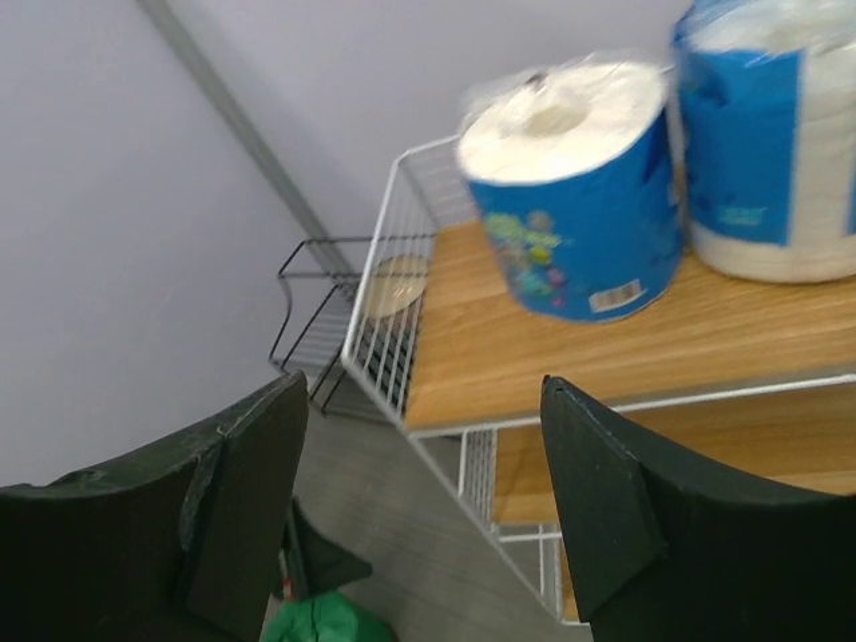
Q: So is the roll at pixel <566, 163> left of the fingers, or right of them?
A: From what I can see, right.
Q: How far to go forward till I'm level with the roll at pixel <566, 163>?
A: 4.5 inches along the approach axis.
